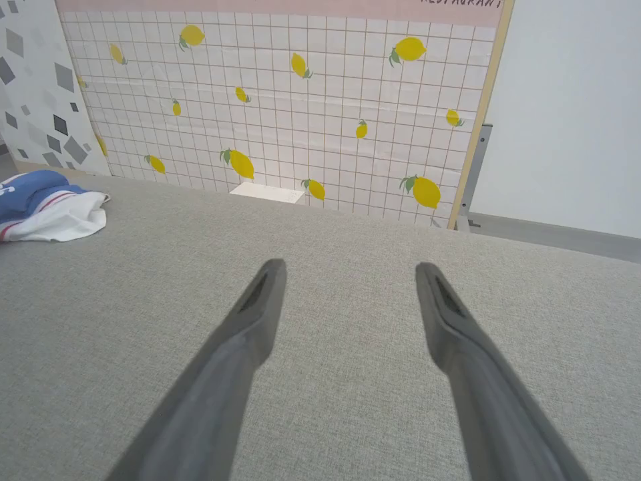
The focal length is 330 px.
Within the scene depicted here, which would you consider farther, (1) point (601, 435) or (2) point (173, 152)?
(2) point (173, 152)

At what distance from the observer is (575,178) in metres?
0.961

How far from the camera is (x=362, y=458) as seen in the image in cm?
20.9

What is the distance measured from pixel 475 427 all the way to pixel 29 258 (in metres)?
0.482

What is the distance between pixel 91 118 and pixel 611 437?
150.2 centimetres

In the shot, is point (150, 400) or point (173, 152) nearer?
point (150, 400)

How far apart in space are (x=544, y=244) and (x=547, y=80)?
1.727ft

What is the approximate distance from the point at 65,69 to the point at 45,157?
451 millimetres

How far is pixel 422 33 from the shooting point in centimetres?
74.6

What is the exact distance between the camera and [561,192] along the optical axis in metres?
0.995

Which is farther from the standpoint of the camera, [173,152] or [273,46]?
[173,152]

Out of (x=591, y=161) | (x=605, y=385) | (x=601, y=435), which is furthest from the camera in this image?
(x=591, y=161)

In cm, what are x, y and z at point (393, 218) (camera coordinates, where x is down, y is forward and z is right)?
(-6.8, 99.9, 22.6)

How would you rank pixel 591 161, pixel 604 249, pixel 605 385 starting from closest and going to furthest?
pixel 605 385
pixel 591 161
pixel 604 249

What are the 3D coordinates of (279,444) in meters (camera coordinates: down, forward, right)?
(0.135, 0.219, -0.027)

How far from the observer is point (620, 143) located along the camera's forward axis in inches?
34.47

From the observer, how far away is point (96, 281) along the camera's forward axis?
1.134 ft

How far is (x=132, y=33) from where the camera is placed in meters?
0.963

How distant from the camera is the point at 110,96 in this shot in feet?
3.616

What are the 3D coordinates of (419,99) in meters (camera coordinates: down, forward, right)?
(-0.357, 0.818, 0.252)

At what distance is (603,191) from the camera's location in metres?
0.953

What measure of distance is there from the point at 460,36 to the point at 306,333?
0.773 metres

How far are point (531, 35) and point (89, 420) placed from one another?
1.141 m
